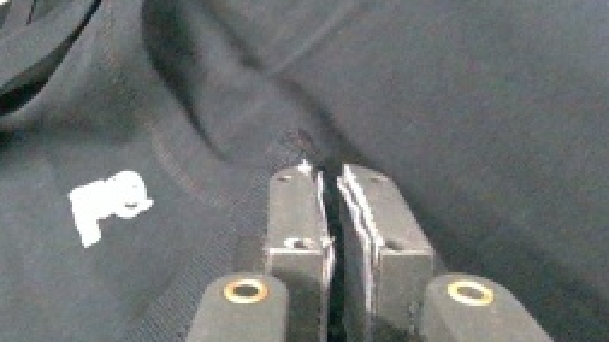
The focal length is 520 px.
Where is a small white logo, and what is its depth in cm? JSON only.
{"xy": [109, 198], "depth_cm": 17.4}
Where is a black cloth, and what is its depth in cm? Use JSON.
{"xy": [297, 22], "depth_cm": 19.9}
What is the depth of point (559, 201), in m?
0.135
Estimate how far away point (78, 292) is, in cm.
16.4
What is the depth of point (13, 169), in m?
0.199
